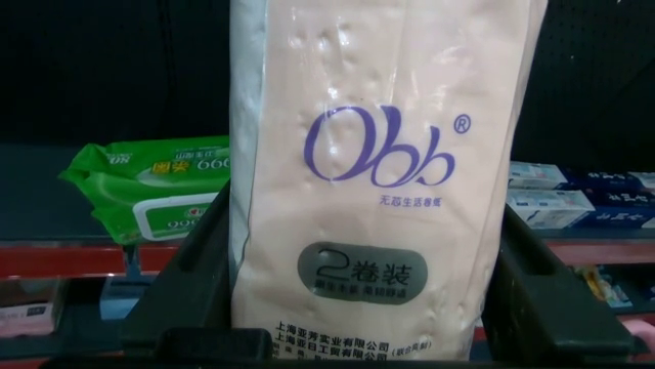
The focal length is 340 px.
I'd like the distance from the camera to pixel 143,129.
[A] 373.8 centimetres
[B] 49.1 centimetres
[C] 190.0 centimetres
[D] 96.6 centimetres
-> B
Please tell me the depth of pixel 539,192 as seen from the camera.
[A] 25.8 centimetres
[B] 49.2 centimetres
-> B
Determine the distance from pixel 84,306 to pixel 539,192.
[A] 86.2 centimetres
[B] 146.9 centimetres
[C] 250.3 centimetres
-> A
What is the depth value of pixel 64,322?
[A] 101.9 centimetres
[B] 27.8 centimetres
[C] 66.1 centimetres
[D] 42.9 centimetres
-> C
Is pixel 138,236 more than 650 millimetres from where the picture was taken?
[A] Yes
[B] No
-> B
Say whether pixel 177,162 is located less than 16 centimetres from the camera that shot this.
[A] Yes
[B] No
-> B
